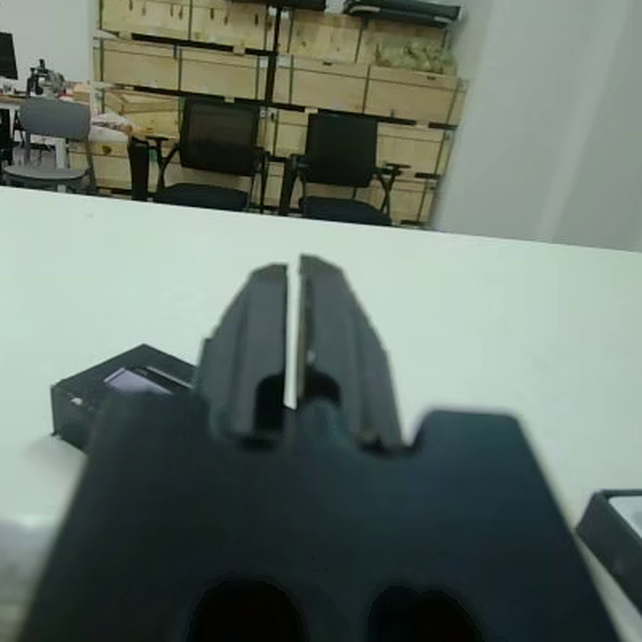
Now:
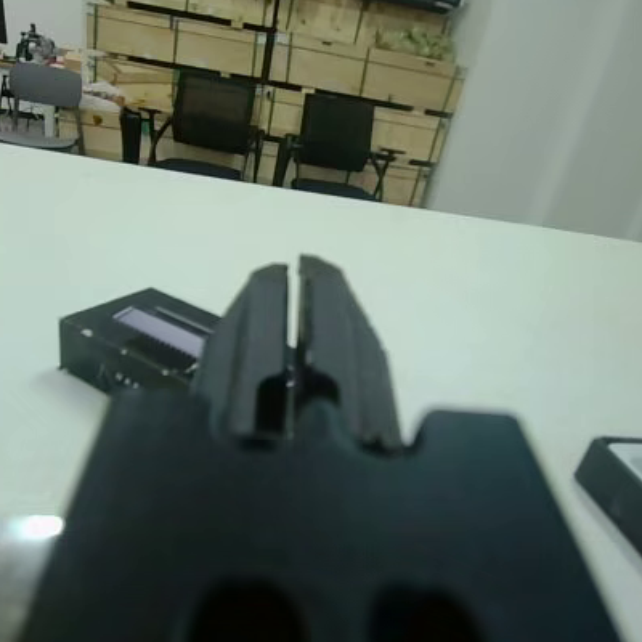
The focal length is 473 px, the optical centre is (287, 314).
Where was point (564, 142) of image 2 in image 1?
[570, 148]
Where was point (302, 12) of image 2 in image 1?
[302, 34]
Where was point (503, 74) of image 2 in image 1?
[505, 85]
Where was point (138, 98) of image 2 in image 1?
[146, 127]
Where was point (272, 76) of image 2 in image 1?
[275, 98]
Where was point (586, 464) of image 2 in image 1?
[587, 520]
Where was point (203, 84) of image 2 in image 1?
[207, 109]
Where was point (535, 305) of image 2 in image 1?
[539, 333]
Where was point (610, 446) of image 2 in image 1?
[611, 501]
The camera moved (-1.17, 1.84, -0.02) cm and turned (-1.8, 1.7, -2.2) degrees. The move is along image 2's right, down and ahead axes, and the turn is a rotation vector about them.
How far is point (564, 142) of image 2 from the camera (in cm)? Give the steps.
In image 1: (570, 148)
Lens distortion: small
Without the rotation = (570, 148) rotated by (1.8, -1.7, 2.2) degrees = (561, 145)
Parallax in x = 561 - 564 = -3 px, too small to triangulate
Depth ≈ 226.1 cm
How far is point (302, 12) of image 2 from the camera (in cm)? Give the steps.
In image 1: (302, 34)
Lens distortion: small
Without the rotation = (302, 34) rotated by (1.8, -1.7, 2.2) degrees = (299, 14)
Parallax in x = 299 - 302 = -3 px, too small to triangulate
Depth ≈ 233.3 cm
